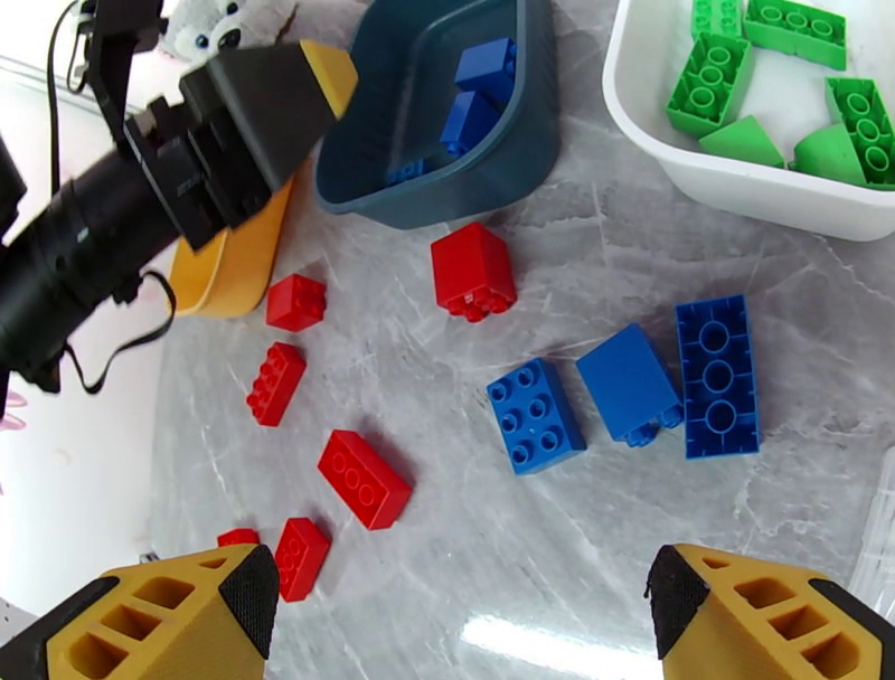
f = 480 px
Q: Assuming the camera doesn't move, which way should the white container near x=650, y=44 be pushed sideways so it sits in the horizontal centre of the image?
A: left
Q: Taking the green brick near x=713, y=83 as reference, does the red lego near x=368, y=484 lie to the right or left of it in the picture?
A: left
Q: For the gripper to distance itself from the green curved lego near x=719, y=17, does it need to move left or right?
A: left
Q: Which way in the image, up or down, should the robot move the red lego near x=368, y=484 to put it at the green curved lego near x=719, y=17?
A: up
Q: in the picture, is the red lego near x=368, y=484 down or up relative to the green brick near x=713, y=83?
A: down
